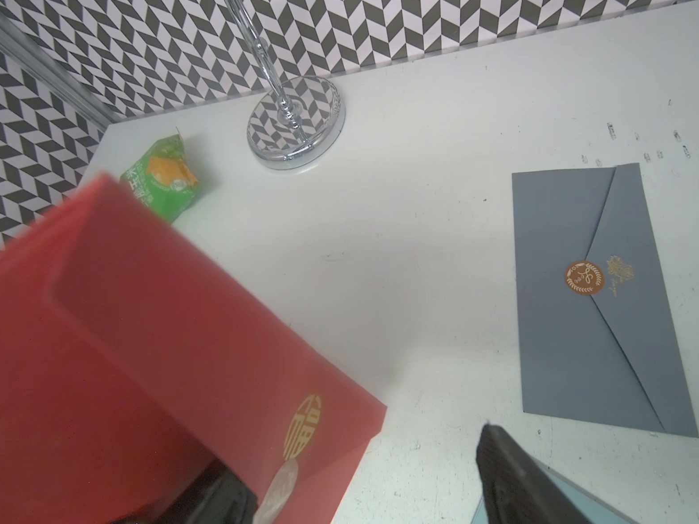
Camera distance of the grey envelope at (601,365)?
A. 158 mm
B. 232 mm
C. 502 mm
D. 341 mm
B.
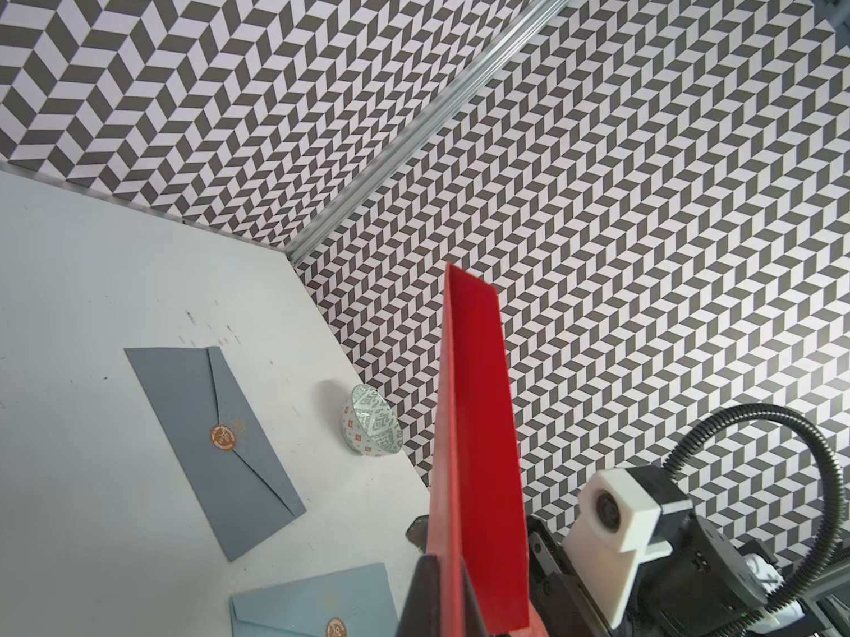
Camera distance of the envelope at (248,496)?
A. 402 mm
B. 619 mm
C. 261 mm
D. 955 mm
A.
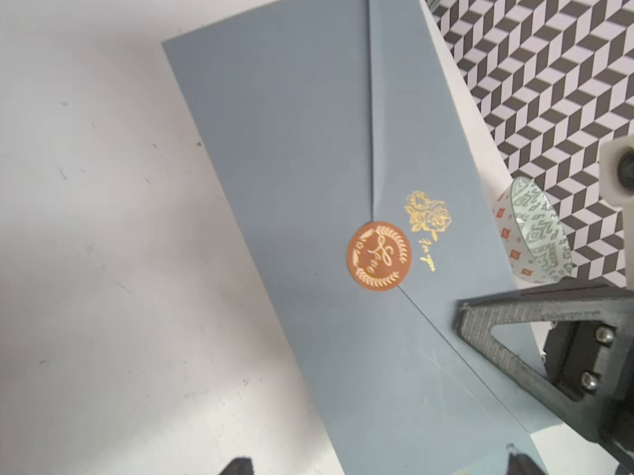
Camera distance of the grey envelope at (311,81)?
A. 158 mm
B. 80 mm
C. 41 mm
A.
